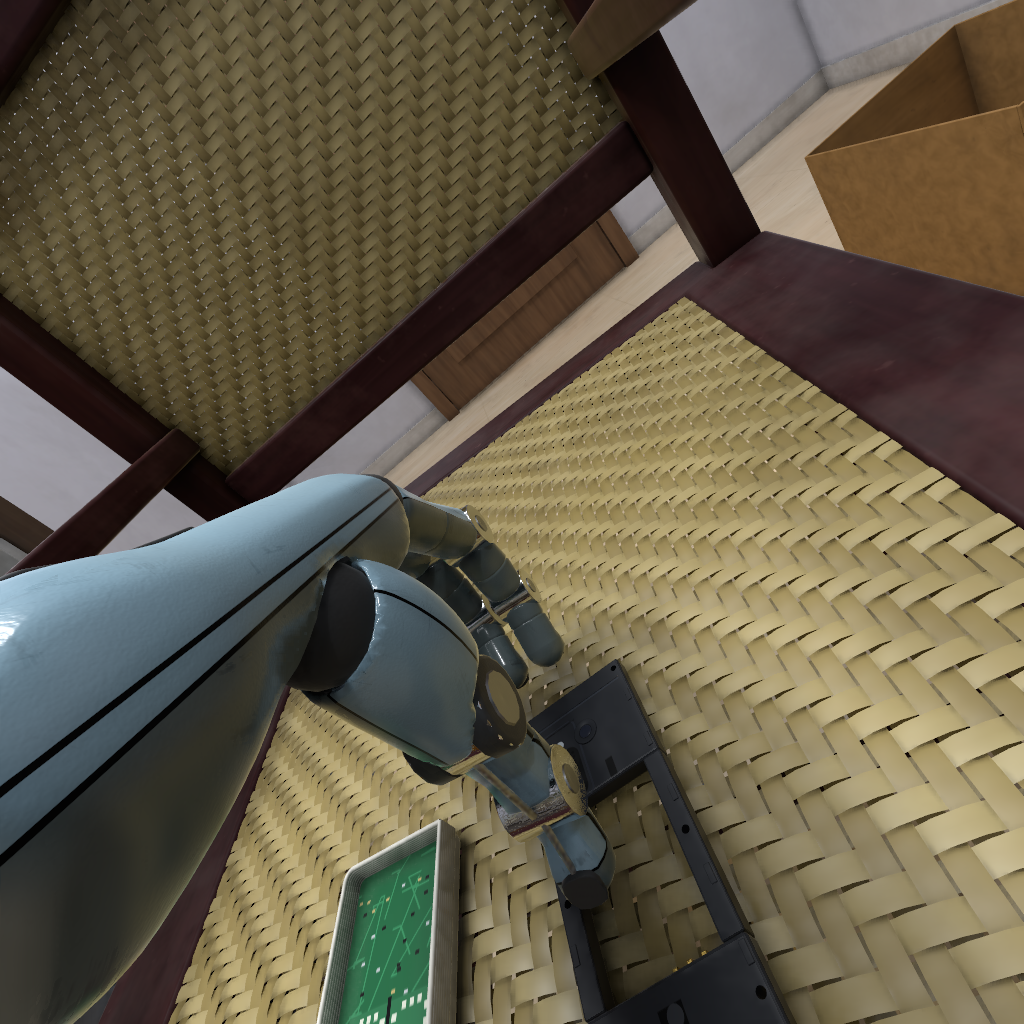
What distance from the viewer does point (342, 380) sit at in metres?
0.480

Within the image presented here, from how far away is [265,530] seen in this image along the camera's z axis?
0.096 m

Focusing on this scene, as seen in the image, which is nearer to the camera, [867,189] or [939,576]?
[939,576]

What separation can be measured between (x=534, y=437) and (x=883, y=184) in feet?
2.669

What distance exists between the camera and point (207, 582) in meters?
0.075

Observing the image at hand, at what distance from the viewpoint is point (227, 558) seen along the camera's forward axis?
8.4cm

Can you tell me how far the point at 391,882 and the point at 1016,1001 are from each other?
18.7cm

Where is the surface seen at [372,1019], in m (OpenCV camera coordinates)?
(-0.045, 0.164, 0.184)

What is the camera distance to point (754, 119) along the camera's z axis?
2.030 m

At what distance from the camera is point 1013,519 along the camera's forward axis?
165 millimetres

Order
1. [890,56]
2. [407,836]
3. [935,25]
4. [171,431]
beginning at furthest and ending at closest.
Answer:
1. [890,56]
2. [935,25]
3. [171,431]
4. [407,836]

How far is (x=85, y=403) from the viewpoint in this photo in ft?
1.546

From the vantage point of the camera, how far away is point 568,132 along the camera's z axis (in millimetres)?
405

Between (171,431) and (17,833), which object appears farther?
(171,431)

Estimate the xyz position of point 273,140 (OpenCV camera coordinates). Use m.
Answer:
(-0.168, -0.262, 0.400)

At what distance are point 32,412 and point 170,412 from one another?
1366 mm

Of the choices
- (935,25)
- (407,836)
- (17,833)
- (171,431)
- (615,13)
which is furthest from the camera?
(935,25)

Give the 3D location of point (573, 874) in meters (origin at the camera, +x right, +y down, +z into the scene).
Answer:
(0.015, 0.091, 0.143)

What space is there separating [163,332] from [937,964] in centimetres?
56.4

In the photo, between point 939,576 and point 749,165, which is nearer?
point 939,576

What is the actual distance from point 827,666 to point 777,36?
2.551m

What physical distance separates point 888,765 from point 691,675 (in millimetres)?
67

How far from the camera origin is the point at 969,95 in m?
0.965
